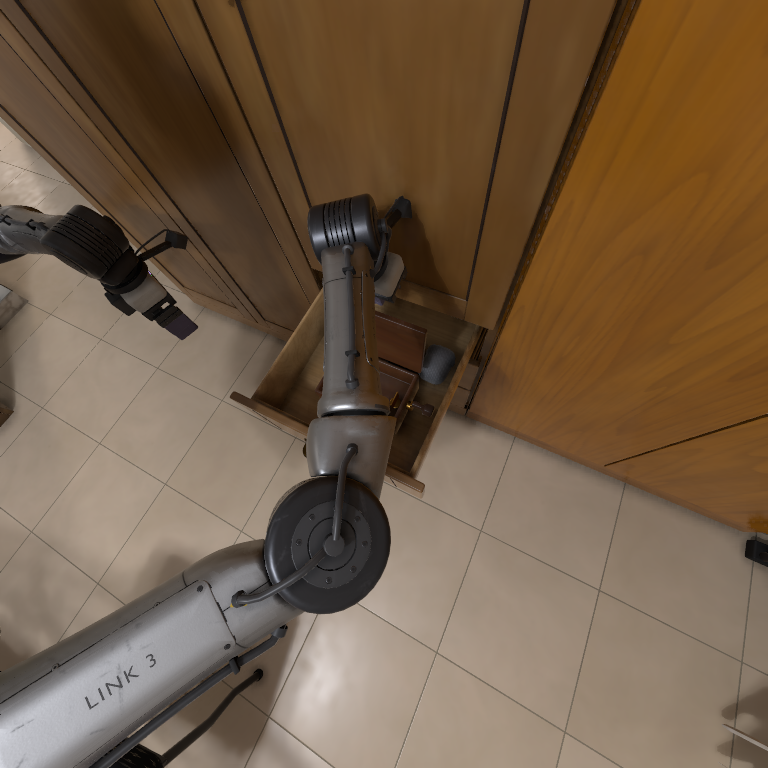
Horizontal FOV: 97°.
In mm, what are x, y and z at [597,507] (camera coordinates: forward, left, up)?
(981, -622, -360)

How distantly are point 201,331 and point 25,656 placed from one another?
3.700 ft

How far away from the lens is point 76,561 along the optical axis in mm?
1076

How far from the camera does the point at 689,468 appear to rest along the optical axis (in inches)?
29.02

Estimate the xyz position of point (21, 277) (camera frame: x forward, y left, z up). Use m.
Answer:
(1.603, 1.728, 0.508)

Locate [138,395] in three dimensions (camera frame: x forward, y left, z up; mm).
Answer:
(1287, 939, -44)

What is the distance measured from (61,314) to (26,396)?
38.6 centimetres

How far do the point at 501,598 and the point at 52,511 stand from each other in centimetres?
147.8

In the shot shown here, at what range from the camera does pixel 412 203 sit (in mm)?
459

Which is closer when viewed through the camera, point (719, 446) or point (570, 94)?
point (570, 94)

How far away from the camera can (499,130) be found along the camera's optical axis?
332 mm

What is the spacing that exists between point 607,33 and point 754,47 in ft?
0.31

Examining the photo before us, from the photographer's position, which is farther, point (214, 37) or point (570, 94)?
point (214, 37)

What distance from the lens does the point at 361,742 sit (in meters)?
0.84

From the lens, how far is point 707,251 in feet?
1.11

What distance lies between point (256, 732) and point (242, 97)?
134.5 centimetres

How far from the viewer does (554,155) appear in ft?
1.07

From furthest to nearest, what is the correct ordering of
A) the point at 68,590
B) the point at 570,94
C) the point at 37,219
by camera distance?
the point at 68,590 → the point at 37,219 → the point at 570,94

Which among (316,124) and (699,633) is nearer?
(316,124)

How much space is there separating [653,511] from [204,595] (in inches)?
46.15

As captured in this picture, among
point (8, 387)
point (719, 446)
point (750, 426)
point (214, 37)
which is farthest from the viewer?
point (8, 387)

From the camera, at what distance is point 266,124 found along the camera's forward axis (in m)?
0.45

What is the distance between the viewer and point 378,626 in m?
0.93
